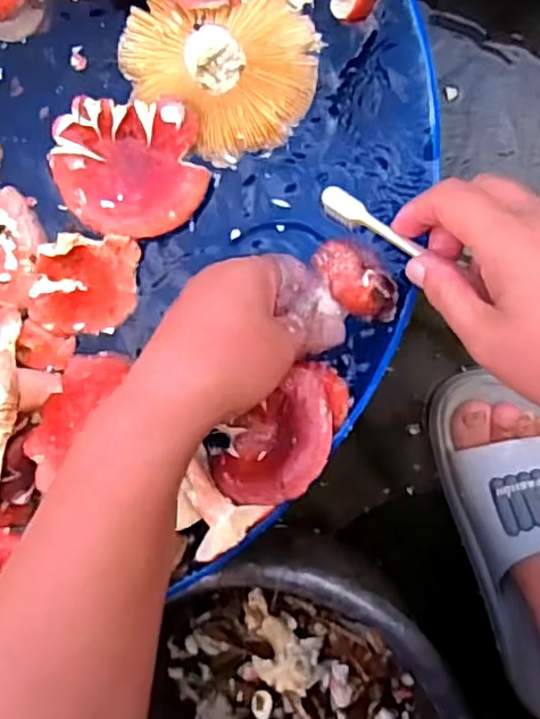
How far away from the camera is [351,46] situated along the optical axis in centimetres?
35.8

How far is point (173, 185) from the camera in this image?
1.238 feet

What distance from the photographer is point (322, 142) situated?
370mm

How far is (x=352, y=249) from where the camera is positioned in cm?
38.1

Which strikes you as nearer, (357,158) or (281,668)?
(357,158)

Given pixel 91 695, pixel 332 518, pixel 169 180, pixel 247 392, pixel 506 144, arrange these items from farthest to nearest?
pixel 332 518 → pixel 506 144 → pixel 169 180 → pixel 247 392 → pixel 91 695

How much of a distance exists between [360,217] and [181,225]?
0.341 feet

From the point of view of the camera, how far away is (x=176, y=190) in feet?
1.241

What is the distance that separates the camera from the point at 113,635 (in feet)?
0.915

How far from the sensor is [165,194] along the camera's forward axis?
1.244ft

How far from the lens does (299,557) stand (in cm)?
52.9

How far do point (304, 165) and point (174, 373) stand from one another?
0.474ft

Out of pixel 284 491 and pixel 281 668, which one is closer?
pixel 284 491

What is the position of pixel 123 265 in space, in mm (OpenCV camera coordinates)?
(-85, -55, 393)

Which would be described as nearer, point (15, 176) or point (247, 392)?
point (247, 392)

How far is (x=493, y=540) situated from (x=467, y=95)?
35.0 cm

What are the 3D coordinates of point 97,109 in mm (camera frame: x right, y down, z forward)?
(-97, -140, 368)

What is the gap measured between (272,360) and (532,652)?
0.361m

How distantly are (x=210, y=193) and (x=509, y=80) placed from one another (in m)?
0.307

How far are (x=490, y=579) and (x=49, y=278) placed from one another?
408 mm

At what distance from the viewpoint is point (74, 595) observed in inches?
10.73

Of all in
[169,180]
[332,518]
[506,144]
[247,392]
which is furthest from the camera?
[332,518]

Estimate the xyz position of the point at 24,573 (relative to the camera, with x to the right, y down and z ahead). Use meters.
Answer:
(-0.096, 0.082, 0.279)
